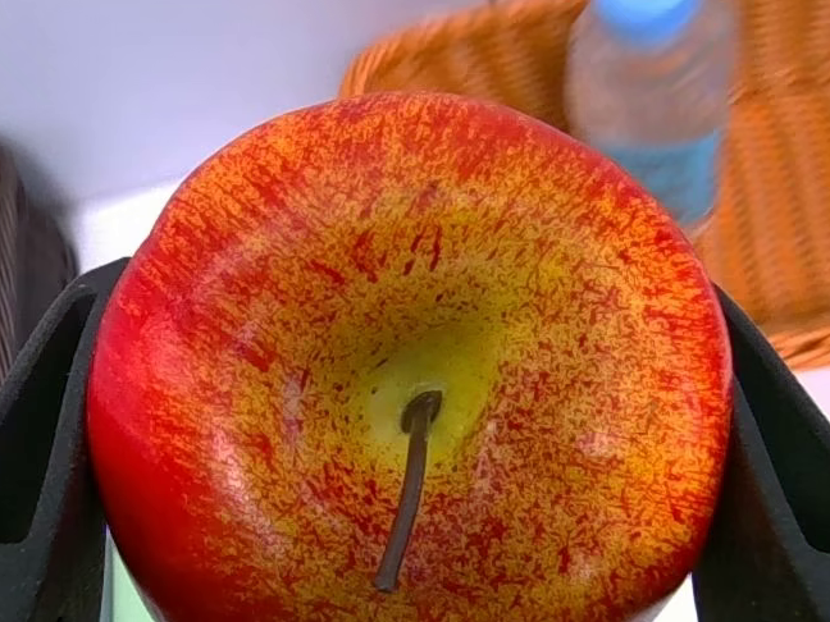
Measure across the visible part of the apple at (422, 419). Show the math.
Physical size ≈ 7.0 cm
Endpoints: (91, 375), (722, 459)
Apparent size = sqrt((722 - 91)^2 + (459 - 375)^2) = 637 px
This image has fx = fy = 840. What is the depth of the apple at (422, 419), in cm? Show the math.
Depth = focal length * physical size / apparent size = 840 * 7.0 / 637 = 9.2 cm
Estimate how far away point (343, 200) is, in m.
0.09
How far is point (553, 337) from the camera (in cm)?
8.9
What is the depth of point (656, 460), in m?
0.09
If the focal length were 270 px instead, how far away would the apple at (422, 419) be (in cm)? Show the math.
Depth = focal length * physical size / apparent size = 270 * 7.0 / 637 = 3.0 cm
